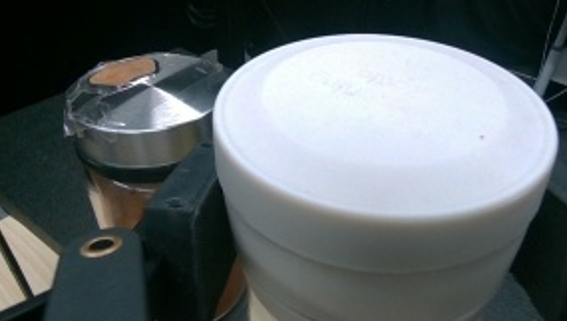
The camera is separated from the surface at column 396, row 148 by 6.4 cm.
distance from the white lid near column 384, row 144 to the surface at column 317, row 318 is roughly 3.0 cm
The camera sees the white lid near column 384, row 144 at a depth of 6.5 cm.
Straight-line distance, the surface at column 255, row 148 to the surface at column 468, row 198: 3.1 cm.
The camera is separated from the surface at column 184, row 276 by 7.4 cm.
Ranking the surface at column 255, row 148 and the surface at column 534, row 16 by depth, the farther comes out as the surface at column 534, row 16.
The surface at column 317, row 318 appears at a camera distance of 7.1 cm.
